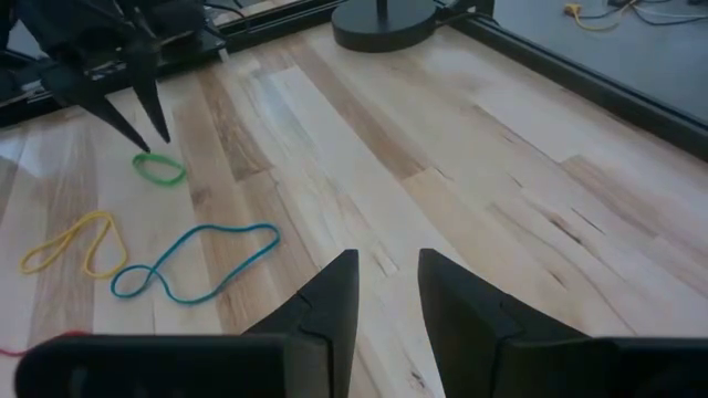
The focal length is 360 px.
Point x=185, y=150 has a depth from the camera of 39.5 cm.
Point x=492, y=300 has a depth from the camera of 7.3 cm.
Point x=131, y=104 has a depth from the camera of 48.0 cm.
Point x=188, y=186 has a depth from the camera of 35.4 cm.
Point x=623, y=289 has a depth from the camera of 23.5 cm.
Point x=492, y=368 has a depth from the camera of 6.2 cm.
